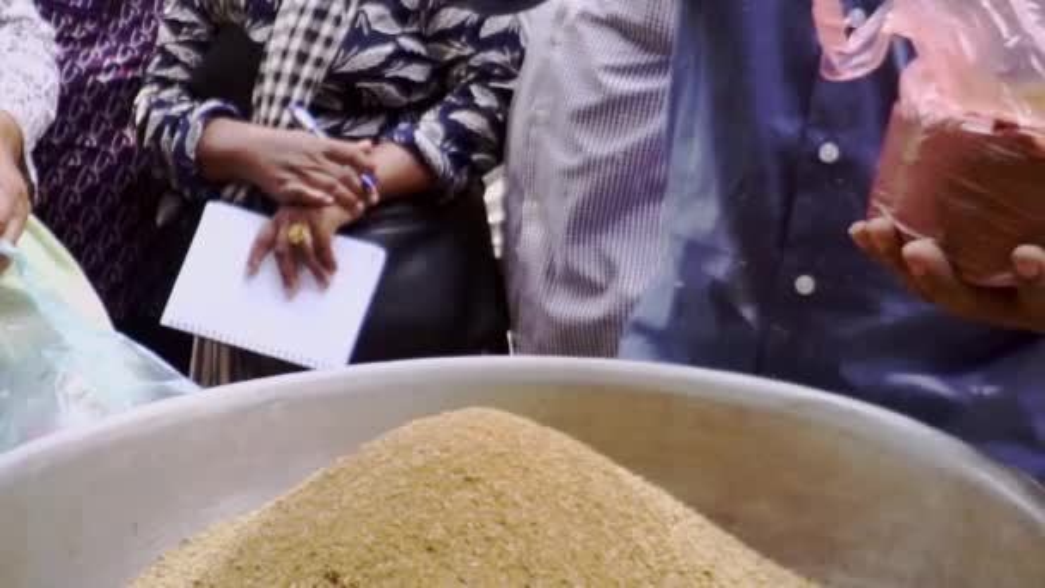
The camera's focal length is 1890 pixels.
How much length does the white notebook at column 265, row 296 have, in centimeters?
approximately 19.8 centimeters
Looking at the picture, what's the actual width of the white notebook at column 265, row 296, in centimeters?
approximately 13.8 centimeters
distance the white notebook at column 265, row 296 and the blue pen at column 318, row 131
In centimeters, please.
approximately 18.5 centimeters
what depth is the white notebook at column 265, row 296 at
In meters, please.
approximately 1.978 meters
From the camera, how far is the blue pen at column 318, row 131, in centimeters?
approximately 200.5 centimeters
